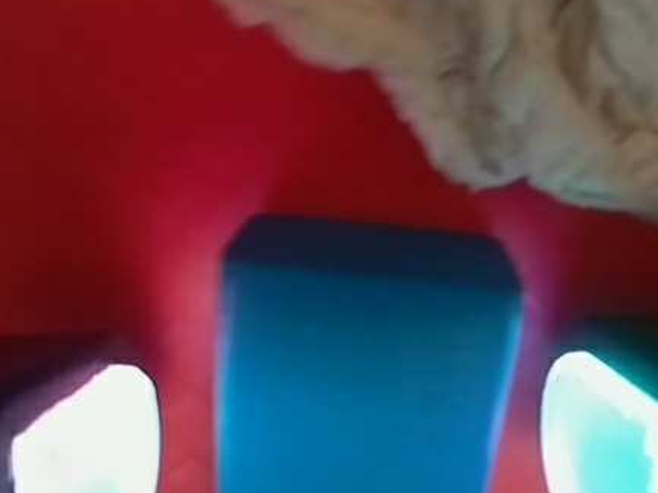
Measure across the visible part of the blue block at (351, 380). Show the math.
True size: about 3.4 cm
Edge pixels: (218, 377), (508, 385)
Size in pixels = sqrt((508 - 218)^2 + (385 - 377)^2) = 290 px
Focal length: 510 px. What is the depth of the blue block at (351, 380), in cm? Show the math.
Distance from the camera = focal length * true size / size in pixels = 510 * 3.4 / 290 = 6.0 cm
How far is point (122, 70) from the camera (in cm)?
6.7
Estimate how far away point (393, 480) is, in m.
0.062
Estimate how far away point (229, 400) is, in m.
0.060
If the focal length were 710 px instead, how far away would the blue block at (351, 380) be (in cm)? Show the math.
Distance from the camera = focal length * true size / size in pixels = 710 * 3.4 / 290 = 8.3 cm
